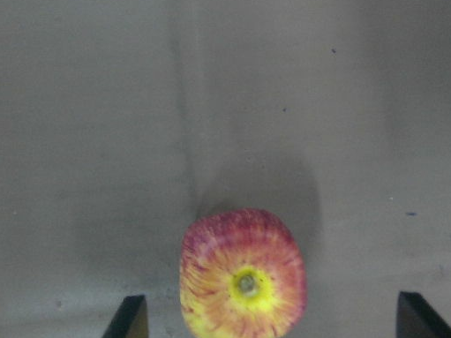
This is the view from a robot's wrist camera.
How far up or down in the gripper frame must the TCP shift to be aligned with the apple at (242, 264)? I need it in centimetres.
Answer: 0.7 centimeters up
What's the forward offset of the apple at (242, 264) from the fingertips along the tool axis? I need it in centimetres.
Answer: 2.6 centimeters
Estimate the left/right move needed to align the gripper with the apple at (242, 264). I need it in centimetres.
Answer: 1.1 centimeters to the left
